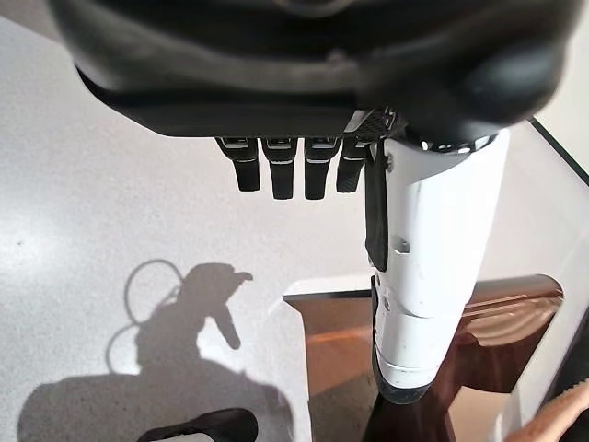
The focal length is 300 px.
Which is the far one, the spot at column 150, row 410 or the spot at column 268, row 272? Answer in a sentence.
The more distant is the spot at column 268, row 272.
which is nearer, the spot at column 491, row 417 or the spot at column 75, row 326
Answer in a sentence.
That's the spot at column 75, row 326.
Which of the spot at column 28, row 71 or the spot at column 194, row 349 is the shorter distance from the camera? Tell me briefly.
Closer: the spot at column 194, row 349
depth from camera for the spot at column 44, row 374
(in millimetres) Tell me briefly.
Looks like 432 mm.
